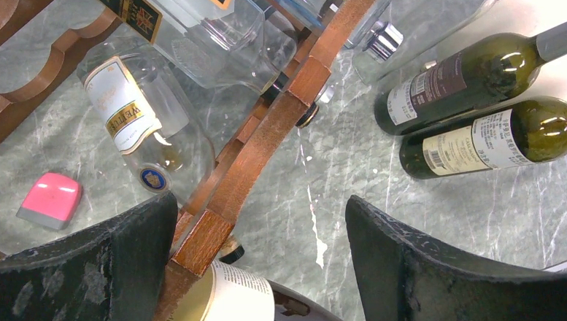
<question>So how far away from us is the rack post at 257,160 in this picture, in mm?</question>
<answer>Around 163mm</answer>
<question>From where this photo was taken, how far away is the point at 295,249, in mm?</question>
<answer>Around 420mm</answer>
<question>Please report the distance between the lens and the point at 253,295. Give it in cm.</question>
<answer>Around 20.5cm</answer>
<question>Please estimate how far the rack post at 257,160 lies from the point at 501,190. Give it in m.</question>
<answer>Around 0.589m</answer>
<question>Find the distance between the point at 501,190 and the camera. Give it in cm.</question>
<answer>Around 58.1cm</answer>
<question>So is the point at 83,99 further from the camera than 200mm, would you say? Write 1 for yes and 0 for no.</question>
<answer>1</answer>
